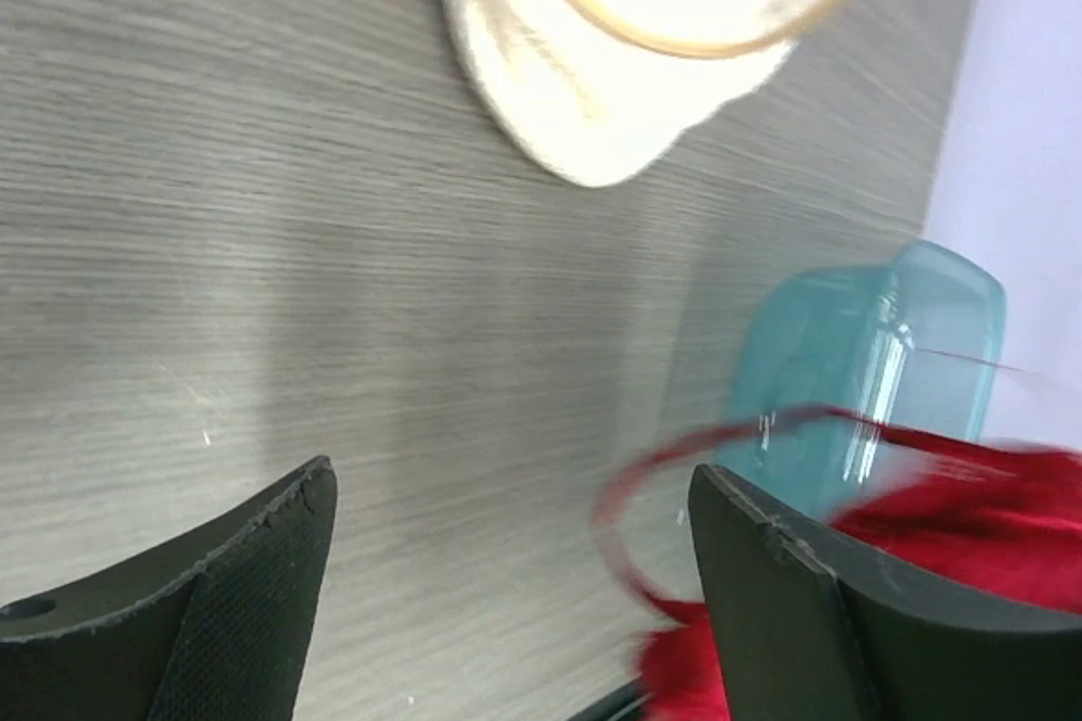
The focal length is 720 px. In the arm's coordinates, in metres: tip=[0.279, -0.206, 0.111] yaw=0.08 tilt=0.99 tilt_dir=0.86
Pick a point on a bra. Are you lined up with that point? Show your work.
Bra: pixel (1009, 533)
Where the gripper would land if it went straight down: (286, 391)
Error right in the picture ≈ 0.076 m
Error up in the picture ≈ -0.017 m
Picture right, in the arm's axes = (cos(yaw), sin(yaw)) = (cos(0.08), sin(0.08)) = (0.997, 0.080)
Picture up, in the arm's axes = (-sin(yaw), cos(yaw)) = (-0.080, 0.997)
Move = error right × picture right + error up × picture up = 0.076 × (0.997, 0.080) + (-0.017) × (-0.080, 0.997) = (0.077, -0.011) m
Target = tip + move = (0.279, -0.206) + (0.077, -0.011) = (0.356, -0.217) m
Distance to move = √(0.077² + (-0.011)²) = 0.078 m
Lined up (within 0.02 m)? 0.078 ≥ 0.02, so no
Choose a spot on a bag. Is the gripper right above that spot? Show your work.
Bag: pixel (625, 50)
Where the gripper would land if it went straight down: (286, 391)
Error right in the picture ≈ 0.091 m
Error up in the picture ≈ 0.098 m
Picture right, in the arm's axes = (cos(yaw), sin(yaw)) = (cos(0.08), sin(0.08)) = (0.997, 0.080)
Picture up, in the arm's axes = (-sin(yaw), cos(yaw)) = (-0.080, 0.997)
Move = error right × picture right + error up × picture up = 0.091 × (0.997, 0.080) + 0.098 × (-0.080, 0.997) = (0.083, 0.105) m
Target = tip + move = (0.279, -0.206) + (0.083, 0.105) = (0.362, -0.101) m
Distance to move = √(0.083² + 0.105²) = 0.134 m
Lined up (within 0.02 m)? 0.134 ≥ 0.02, so no
